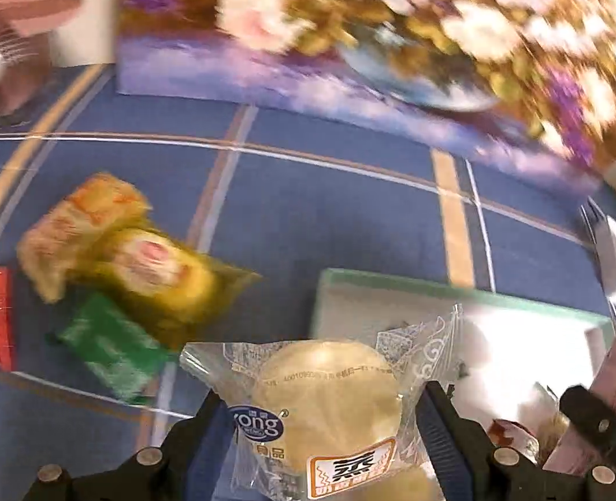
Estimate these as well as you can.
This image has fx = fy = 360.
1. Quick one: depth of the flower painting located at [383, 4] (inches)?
10.1
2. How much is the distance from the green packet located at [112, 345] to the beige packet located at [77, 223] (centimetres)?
8.7
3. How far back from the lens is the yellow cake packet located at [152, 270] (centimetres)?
19.2
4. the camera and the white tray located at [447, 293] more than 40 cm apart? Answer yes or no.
No.
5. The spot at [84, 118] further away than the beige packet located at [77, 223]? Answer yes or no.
Yes.
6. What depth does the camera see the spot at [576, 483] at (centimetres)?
5.2
